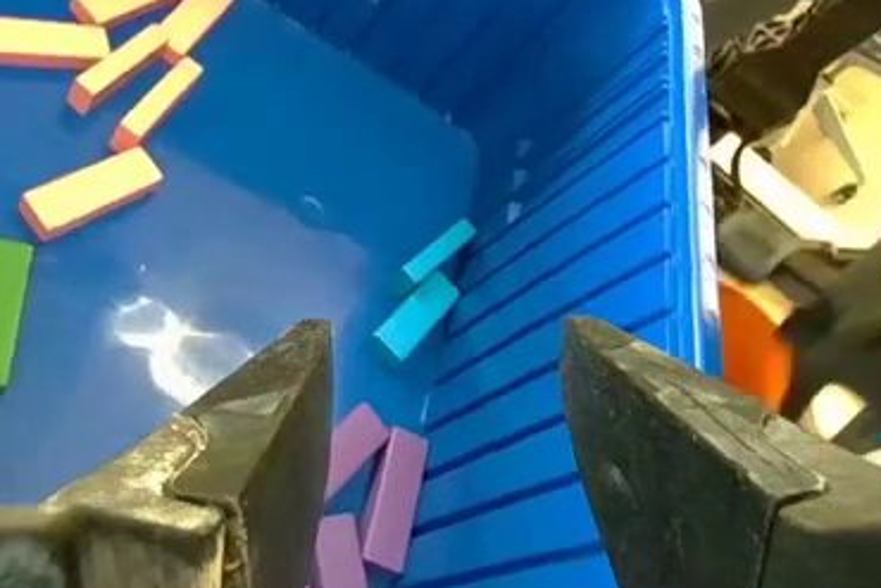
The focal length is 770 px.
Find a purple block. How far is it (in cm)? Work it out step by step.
Position in the image: (398, 479)
Edges: (378, 566), (407, 431)
Apparent span = √((407 − 378)² + (566 − 431)²) = 138 px
Real span ≈ 5.8 cm
Distance from the camera = focal length × real span / apparent span = 770 × 5.8 / 138 = 32.4 cm
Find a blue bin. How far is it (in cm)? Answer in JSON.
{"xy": [453, 55], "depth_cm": 44.7}
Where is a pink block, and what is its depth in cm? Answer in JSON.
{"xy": [358, 441], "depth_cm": 33.7}
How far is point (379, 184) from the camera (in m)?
0.42
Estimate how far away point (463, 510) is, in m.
0.30
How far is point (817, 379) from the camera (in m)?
0.35
